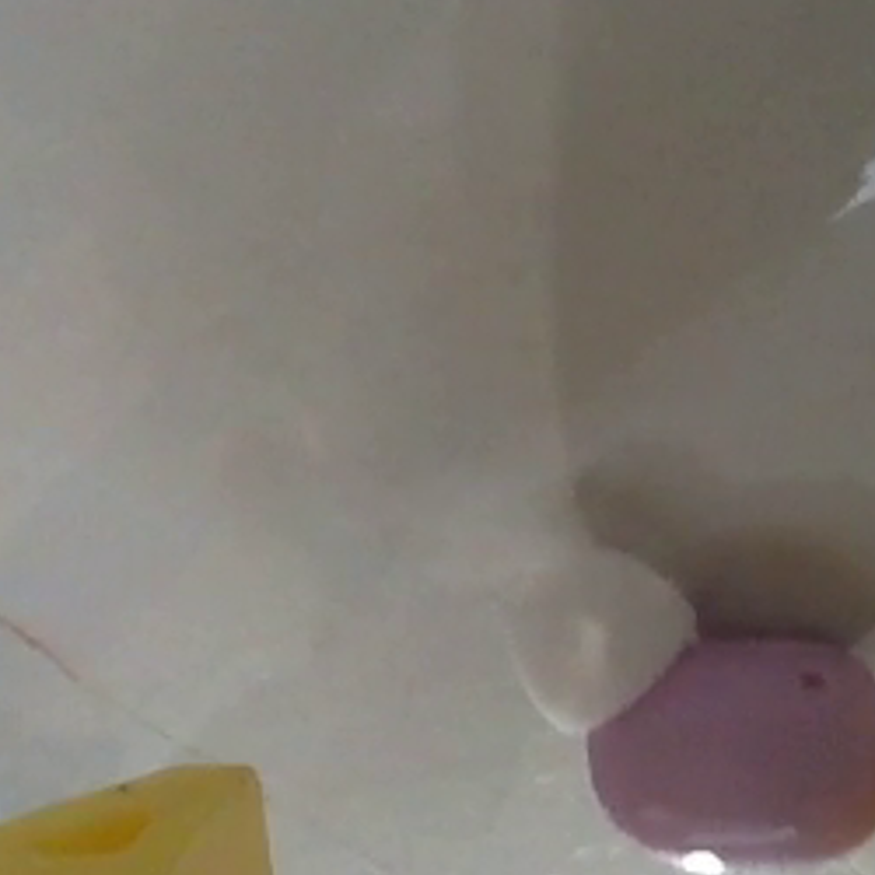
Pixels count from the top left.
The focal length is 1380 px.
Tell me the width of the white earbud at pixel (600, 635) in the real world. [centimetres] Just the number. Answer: 1.2
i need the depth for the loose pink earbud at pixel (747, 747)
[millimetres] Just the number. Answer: 87
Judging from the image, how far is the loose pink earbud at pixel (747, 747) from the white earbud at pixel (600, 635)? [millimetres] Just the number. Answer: 12
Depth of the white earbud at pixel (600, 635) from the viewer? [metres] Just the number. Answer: 0.092
